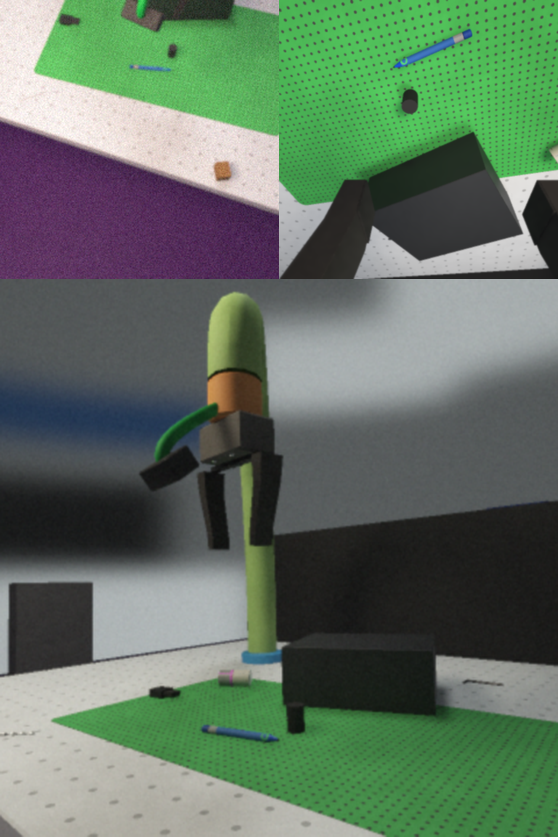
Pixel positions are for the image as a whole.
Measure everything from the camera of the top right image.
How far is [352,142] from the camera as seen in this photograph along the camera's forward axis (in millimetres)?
339

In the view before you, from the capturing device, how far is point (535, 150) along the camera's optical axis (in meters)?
0.35

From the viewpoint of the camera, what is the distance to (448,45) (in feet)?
0.80

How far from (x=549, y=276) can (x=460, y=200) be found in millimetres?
508

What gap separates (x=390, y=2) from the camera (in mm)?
225

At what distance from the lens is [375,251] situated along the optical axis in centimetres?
55.9

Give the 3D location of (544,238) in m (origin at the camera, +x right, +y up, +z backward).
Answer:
(0.048, -0.038, -0.084)

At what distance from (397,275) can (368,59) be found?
2.050 ft

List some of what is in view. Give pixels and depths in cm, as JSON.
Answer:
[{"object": "cap", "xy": [409, 101], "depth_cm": 26.3}, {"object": "box", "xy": [443, 201], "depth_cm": 30.2}, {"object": "pen", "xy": [434, 48], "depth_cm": 24.6}]

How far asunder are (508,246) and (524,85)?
1.404 ft

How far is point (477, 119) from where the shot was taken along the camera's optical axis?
31.3 cm

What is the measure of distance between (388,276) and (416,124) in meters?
0.56

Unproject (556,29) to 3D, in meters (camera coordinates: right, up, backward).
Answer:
(0.150, 0.119, -0.241)

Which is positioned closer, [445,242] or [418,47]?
[418,47]

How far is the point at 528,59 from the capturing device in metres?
0.26

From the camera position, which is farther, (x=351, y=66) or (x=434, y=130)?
(x=434, y=130)

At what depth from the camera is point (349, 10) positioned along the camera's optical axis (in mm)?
230

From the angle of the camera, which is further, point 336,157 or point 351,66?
point 336,157
